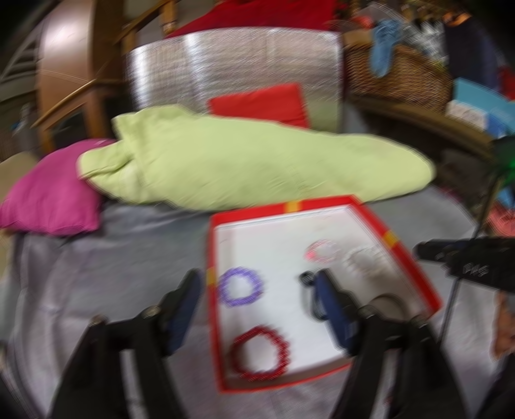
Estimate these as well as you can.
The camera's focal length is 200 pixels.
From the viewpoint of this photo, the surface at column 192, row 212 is 0.401 metres away.
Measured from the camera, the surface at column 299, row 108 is 0.749 metres away.
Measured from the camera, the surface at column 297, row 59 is 0.660 metres away.
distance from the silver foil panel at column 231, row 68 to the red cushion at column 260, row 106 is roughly 0.235 metres
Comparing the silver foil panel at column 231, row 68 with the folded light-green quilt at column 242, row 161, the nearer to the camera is the folded light-green quilt.
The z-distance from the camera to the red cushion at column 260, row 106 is 0.731 metres.
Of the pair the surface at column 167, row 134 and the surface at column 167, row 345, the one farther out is the surface at column 167, row 134.
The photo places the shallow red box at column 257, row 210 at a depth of 0.336 metres.
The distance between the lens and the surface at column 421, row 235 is 0.287 metres.
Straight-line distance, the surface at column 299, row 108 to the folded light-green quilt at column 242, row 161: 0.616 metres.
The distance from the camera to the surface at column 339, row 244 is 0.285 metres.
